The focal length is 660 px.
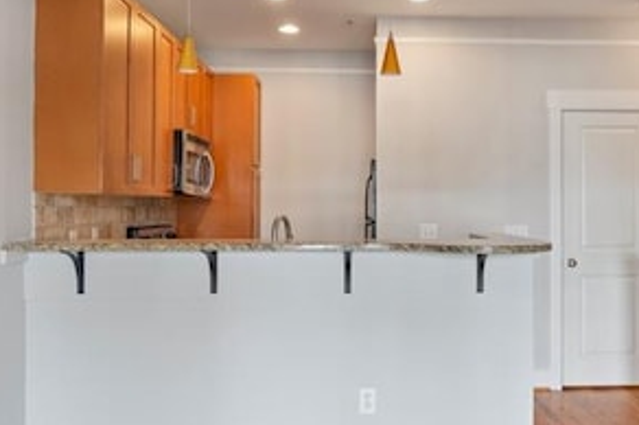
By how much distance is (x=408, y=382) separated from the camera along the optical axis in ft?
9.38

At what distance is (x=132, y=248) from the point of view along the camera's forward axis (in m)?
2.85

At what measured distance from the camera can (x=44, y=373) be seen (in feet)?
9.73

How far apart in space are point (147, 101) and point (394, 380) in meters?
2.00

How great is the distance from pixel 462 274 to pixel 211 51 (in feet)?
11.5

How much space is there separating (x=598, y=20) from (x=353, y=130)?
84.0 inches

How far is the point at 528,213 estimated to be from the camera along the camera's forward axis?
15.1 feet

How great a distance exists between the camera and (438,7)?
430 cm

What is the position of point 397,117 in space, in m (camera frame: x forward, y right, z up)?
(4.62, 0.56, 0.67)

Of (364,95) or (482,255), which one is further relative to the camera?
(364,95)

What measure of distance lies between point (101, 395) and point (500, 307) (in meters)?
1.76

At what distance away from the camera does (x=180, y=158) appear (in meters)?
4.26

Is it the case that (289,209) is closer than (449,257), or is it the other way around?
(449,257)

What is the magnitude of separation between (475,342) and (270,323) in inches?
35.3

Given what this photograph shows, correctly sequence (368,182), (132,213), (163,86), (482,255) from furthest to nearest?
1. (368,182)
2. (132,213)
3. (163,86)
4. (482,255)

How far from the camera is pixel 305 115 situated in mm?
5684

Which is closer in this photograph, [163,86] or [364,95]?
[163,86]

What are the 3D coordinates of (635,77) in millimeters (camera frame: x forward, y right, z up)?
(4547, 2276, 967)

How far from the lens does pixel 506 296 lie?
2829 mm

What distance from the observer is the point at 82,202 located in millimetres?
3695

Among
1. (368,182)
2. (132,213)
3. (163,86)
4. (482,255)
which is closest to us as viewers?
(482,255)

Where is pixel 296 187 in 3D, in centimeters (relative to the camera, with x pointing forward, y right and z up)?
(574, -18, 22)

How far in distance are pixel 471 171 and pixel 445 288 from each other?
1.95m
